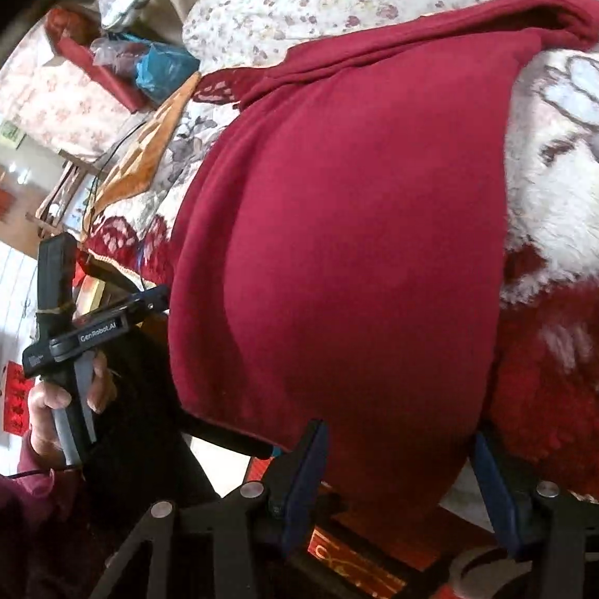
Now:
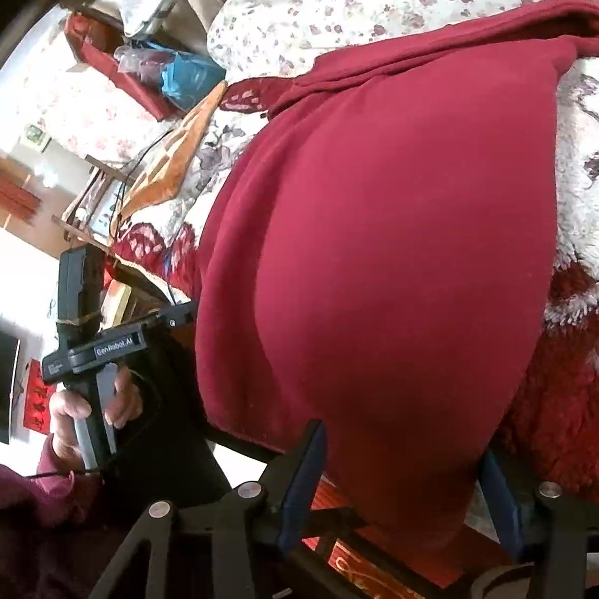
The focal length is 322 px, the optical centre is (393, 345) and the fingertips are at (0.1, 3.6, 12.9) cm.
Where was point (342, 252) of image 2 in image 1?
[307, 241]
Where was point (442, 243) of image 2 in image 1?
[400, 229]
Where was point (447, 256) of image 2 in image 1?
[404, 241]
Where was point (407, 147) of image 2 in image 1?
[370, 138]
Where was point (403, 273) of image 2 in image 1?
[363, 259]
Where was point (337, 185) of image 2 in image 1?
[303, 177]
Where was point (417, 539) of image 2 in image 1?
[398, 524]
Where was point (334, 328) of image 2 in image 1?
[302, 315]
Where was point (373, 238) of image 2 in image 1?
[335, 227]
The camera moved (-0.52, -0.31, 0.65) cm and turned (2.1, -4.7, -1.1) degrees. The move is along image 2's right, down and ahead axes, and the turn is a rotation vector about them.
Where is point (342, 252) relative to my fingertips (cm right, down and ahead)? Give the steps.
In image 1: (307, 241)
Lens distortion: small
Corrected for the turn = (307, 241) rotated by (-2.1, 4.7, 1.1) degrees = (337, 254)
Parallax in x = 337 - 342 = -5 px, too small to triangulate
Estimated depth: about 14.3 cm
Right of the camera: about -2.4 cm
Down from the camera: about -4.3 cm
Offset = (right, down, depth) - fingertips = (-2.4, -4.3, 14.3) - (0.1, 3.6, 12.9) = (-2.5, -7.9, 1.4) cm
Between the fingers? no
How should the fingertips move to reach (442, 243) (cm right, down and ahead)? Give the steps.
In image 1: (400, 229)
Lens distortion: too large to triangulate
Estimated depth: about 11.9 cm
Right of the camera: about 1.9 cm
Down from the camera: about -3.9 cm
Offset = (right, down, depth) - fingertips = (1.9, -3.9, 11.9) - (0.1, 3.6, 12.9) = (1.8, -7.5, -1.0) cm
Between the fingers? no
